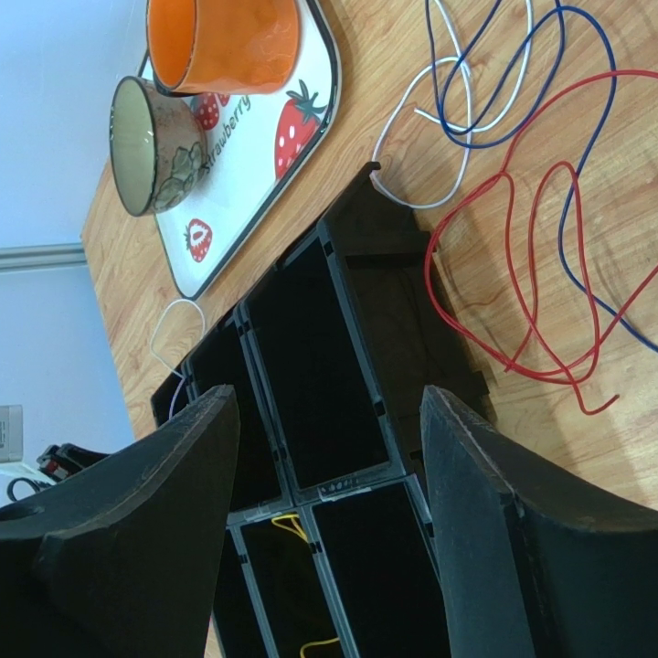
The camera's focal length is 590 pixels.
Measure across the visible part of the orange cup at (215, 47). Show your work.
Real span ≈ 11.3 cm
Edge pixels: (149, 47), (298, 47)
Span in the image = 298 - 149 = 149 px
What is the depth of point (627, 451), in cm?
28.1
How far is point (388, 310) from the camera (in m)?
0.327
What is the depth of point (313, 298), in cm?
43.3
